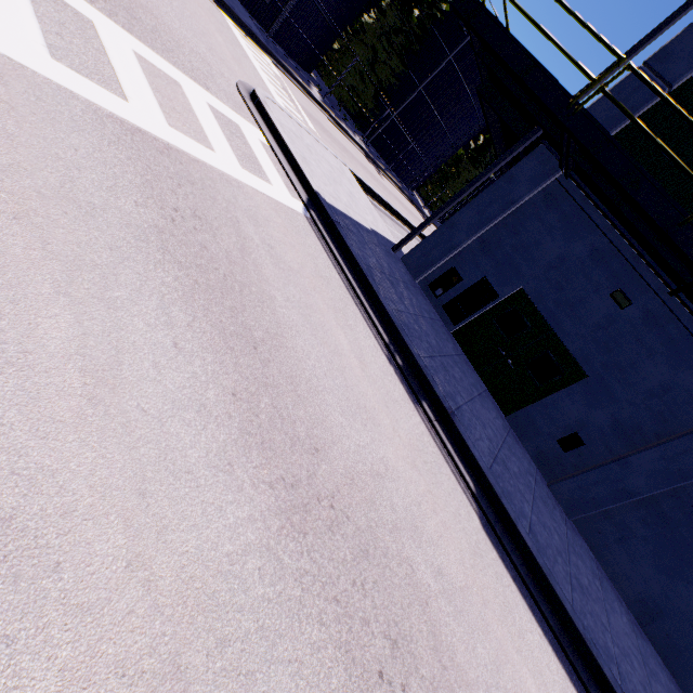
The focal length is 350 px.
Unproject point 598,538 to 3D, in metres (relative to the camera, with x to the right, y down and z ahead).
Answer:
(6.58, 5.02, 9.05)

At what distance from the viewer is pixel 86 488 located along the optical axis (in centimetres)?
199

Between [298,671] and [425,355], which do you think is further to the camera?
[425,355]

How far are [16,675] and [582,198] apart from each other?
12147 millimetres

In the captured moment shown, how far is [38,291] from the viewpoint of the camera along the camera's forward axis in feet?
7.86

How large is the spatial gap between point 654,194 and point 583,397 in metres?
5.14

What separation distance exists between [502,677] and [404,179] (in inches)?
1585

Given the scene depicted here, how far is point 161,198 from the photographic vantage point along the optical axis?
4.03 metres

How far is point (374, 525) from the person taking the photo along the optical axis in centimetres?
367

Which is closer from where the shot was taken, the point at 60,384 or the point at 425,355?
the point at 60,384

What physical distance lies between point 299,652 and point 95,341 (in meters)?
2.61

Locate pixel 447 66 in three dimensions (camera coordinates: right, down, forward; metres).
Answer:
(8.74, -24.17, 29.92)

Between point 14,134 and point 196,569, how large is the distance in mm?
3819

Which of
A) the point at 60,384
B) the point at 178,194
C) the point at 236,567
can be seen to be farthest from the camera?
the point at 178,194

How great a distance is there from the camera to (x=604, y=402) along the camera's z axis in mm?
8984

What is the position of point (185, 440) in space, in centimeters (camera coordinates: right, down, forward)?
(-121, 71, 261)

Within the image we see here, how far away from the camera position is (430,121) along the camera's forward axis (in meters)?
32.8

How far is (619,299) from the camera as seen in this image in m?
8.76

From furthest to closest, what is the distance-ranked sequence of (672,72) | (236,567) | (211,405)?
(672,72) > (211,405) > (236,567)

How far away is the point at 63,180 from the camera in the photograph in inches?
122

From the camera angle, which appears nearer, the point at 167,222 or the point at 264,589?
the point at 264,589

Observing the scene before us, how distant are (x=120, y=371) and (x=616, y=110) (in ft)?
39.7

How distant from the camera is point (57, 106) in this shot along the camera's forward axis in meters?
3.57
